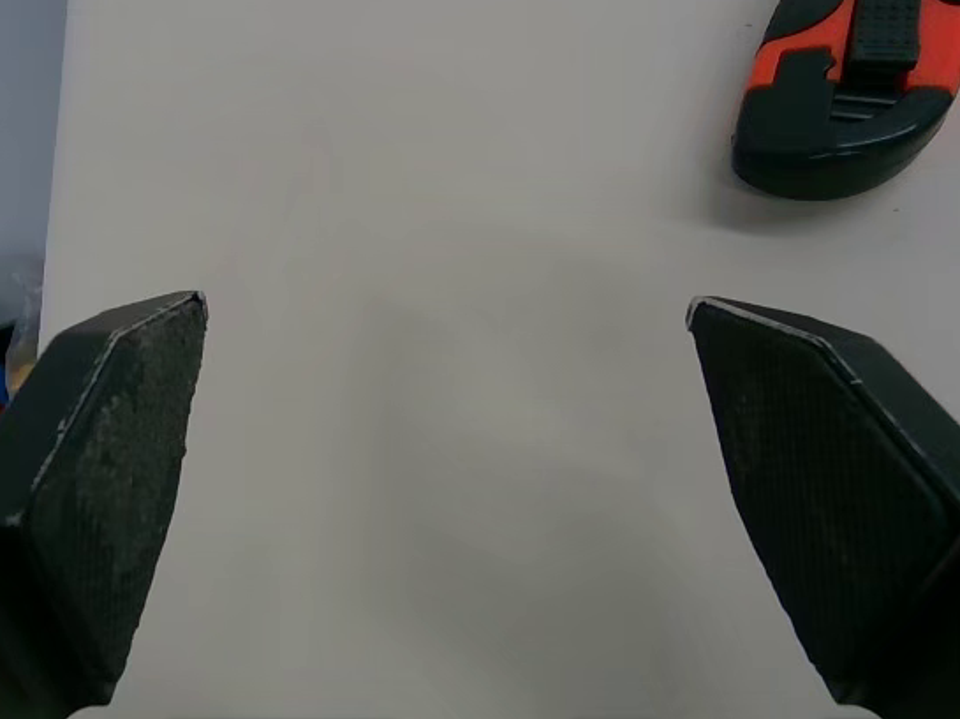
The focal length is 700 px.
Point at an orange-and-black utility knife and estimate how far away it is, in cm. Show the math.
Location: (855, 85)
Edges: (765, 36), (959, 86)
Span in pixels = √((959 − 765)² + (86 − 36)²) = 200 px
Actual span ≈ 3.7 cm
Depth = focal length × actual span / span in pixels = 700 × 3.7 / 200 = 12.9 cm
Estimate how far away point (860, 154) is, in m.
0.126
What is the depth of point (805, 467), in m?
0.072
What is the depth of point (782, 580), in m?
0.074
